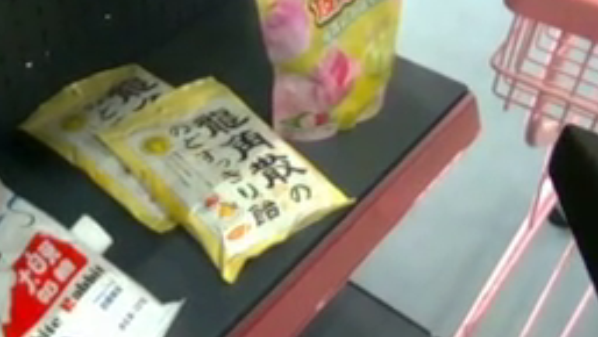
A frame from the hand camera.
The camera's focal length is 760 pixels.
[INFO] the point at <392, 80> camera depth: 73.3 cm
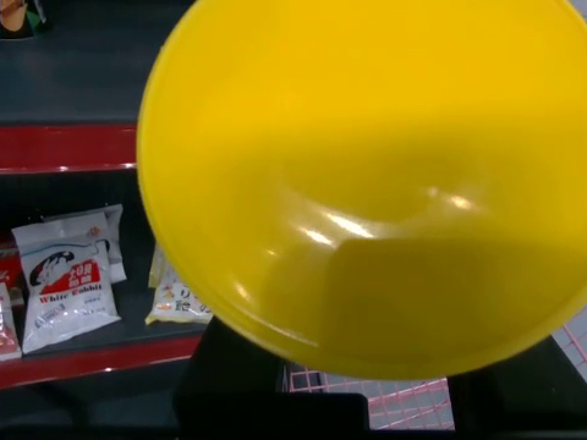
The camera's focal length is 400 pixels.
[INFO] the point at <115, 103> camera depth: 36.7 cm
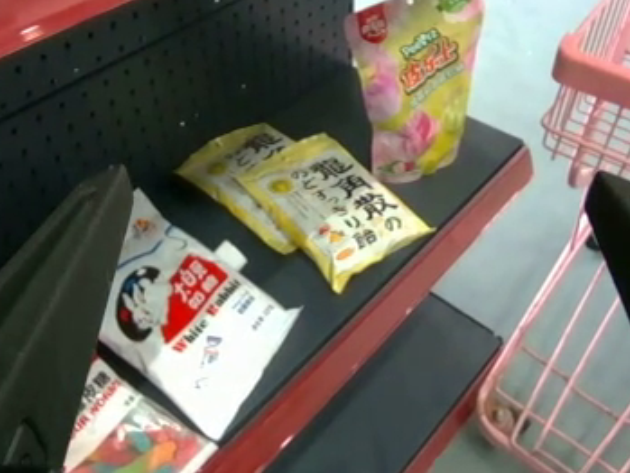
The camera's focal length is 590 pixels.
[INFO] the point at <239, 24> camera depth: 64.9 cm
